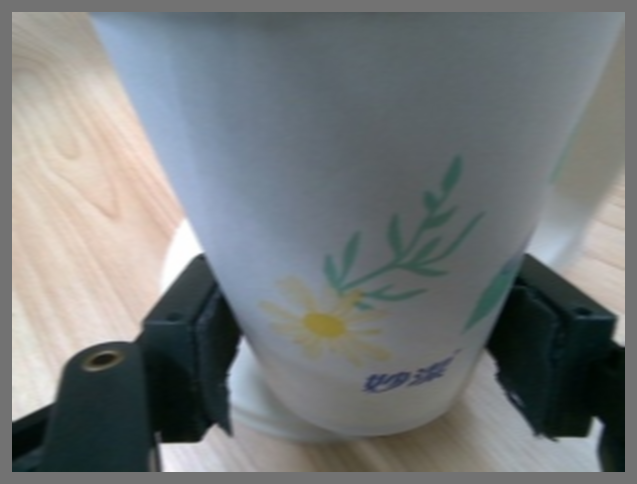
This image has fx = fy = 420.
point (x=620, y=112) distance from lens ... 0.09m
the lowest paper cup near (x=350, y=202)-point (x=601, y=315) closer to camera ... The lowest paper cup near (x=350, y=202)
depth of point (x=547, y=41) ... 0.03m
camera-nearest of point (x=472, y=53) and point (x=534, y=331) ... Point (x=472, y=53)
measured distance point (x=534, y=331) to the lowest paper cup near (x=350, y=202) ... 0.05m
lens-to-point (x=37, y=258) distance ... 0.15m
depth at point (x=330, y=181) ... 0.04m
